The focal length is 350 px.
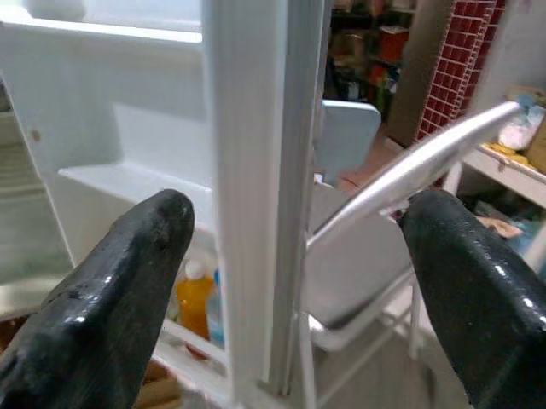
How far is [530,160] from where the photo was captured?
1256mm

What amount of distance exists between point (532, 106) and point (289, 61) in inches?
54.61

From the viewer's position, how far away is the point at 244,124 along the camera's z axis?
13.78 inches

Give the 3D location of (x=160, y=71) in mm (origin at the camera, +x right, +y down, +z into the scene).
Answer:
(-126, -147, 390)

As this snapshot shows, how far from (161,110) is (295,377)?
1.750 ft

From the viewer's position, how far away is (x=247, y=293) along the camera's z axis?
47.2 centimetres

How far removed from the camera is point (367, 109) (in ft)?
2.862

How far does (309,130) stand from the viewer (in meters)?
0.390

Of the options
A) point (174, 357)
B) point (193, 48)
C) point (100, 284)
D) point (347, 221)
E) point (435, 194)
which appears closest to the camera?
point (100, 284)

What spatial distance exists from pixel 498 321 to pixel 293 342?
0.576 meters

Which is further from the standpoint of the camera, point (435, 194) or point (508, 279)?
point (435, 194)

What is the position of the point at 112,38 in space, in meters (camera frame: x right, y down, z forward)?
(-0.157, -0.159, 0.336)

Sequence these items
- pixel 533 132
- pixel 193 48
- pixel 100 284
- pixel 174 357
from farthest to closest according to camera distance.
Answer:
pixel 533 132, pixel 174 357, pixel 193 48, pixel 100 284

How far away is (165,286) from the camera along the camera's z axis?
8.1 centimetres

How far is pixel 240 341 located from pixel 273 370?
15.5 centimetres

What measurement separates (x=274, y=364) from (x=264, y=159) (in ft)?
1.301

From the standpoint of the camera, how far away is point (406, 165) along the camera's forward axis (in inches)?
16.82

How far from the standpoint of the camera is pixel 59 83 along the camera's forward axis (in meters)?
0.489

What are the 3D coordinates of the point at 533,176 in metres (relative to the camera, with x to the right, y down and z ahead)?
(0.853, -0.075, 1.106)

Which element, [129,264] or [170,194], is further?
[170,194]

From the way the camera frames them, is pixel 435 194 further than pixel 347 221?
No

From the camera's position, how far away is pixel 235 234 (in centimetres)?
40.4

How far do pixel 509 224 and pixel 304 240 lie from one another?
3.730ft
